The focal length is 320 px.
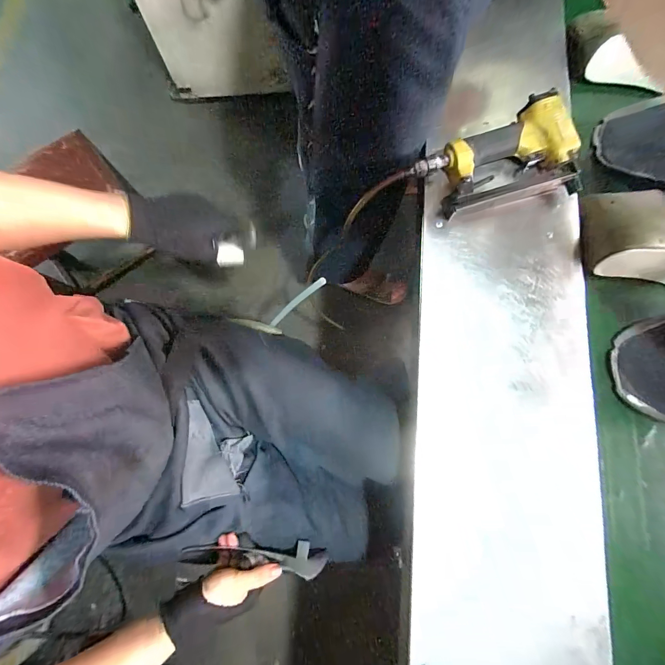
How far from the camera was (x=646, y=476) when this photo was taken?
0.421m

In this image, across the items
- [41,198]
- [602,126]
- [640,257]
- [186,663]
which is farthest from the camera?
[186,663]

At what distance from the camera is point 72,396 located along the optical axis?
0.867ft

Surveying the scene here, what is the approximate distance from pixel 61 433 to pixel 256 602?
121.1 cm

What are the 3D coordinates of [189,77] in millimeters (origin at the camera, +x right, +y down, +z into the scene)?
(-519, -925, 1169)

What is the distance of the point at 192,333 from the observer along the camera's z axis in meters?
0.466

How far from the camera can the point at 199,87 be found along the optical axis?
1.200m

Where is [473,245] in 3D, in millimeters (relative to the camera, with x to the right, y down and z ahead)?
(196, -120, 447)

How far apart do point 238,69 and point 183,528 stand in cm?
136.1

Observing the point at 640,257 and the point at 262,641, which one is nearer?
the point at 640,257

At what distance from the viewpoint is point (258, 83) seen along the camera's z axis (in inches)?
45.24

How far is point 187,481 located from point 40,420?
22.7 cm

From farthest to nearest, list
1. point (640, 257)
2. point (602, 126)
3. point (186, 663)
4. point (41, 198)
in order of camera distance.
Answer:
point (186, 663) > point (602, 126) > point (640, 257) > point (41, 198)

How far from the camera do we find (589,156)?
53.2cm

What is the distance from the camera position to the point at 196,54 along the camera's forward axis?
108.9cm

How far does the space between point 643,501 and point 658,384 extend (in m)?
0.149

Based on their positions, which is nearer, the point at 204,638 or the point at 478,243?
the point at 478,243

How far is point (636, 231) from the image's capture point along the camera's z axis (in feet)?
1.450

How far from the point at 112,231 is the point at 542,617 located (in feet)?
2.193

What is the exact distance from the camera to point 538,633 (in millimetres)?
375

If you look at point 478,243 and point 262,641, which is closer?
point 478,243

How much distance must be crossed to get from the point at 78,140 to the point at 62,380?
0.895m

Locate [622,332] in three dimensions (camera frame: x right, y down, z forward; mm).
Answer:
(404, 0, 449)
